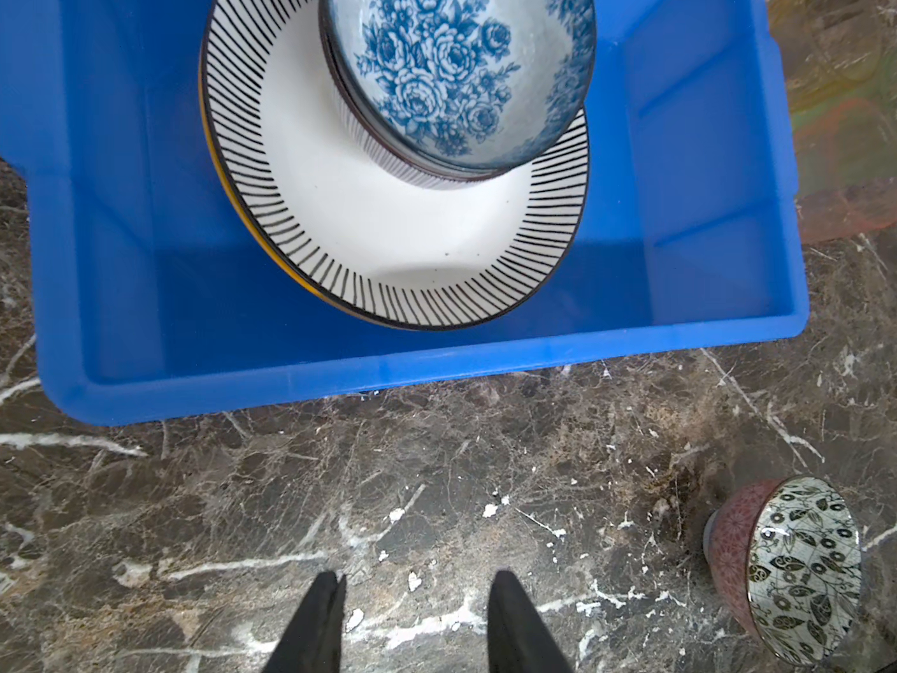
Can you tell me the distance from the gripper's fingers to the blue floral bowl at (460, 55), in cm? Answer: 22.9 cm
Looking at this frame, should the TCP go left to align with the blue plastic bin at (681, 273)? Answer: No
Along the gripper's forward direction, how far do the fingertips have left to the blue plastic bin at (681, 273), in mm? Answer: 234 mm
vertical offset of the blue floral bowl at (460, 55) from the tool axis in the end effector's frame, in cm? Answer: Up: 11.7 cm
